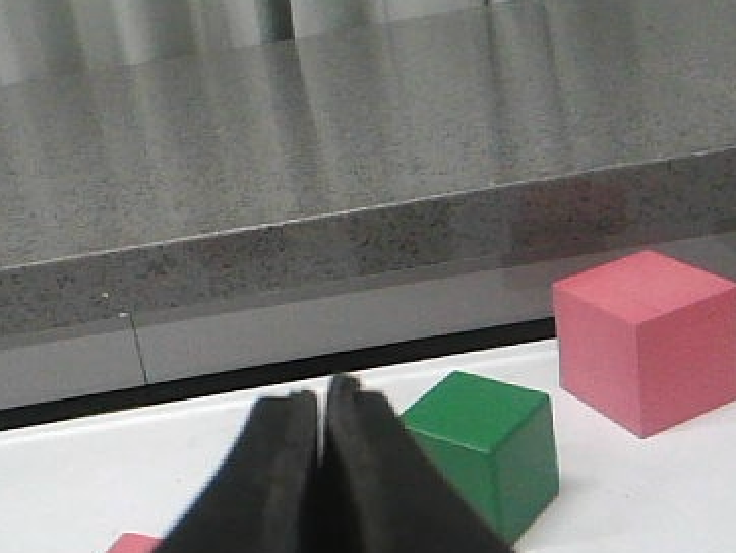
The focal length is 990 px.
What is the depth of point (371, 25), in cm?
113.3
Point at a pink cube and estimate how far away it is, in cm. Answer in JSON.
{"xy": [649, 328], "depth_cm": 44.7}
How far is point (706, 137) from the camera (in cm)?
54.2
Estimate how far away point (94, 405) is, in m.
0.577
